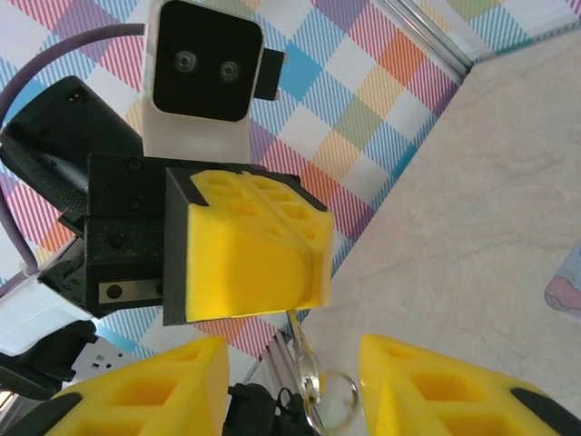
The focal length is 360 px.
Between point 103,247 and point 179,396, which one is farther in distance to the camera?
point 103,247

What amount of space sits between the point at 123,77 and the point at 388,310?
2.070 ft

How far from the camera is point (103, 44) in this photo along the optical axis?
65.7cm

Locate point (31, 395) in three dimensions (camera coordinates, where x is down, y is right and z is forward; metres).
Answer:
(0.199, -0.287, 0.399)

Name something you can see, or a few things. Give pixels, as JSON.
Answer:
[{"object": "small wire key ring", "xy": [338, 389]}, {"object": "thin greyish metal key", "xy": [292, 324]}]

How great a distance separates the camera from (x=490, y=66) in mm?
691

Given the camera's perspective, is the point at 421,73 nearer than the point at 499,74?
No

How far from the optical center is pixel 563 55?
533 millimetres

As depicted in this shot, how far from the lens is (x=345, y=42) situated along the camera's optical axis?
29.78 inches

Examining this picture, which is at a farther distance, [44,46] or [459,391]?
[44,46]

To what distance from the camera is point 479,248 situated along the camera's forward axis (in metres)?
0.458

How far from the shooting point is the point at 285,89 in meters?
0.743

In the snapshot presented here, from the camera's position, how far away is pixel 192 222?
0.100 metres

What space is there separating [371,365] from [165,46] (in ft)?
0.429

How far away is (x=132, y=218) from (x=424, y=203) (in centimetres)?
56.3

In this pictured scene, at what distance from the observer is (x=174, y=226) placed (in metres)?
0.117

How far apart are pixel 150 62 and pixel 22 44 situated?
0.693 metres

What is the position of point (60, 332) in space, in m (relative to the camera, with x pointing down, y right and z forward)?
(0.135, -0.268, 0.419)
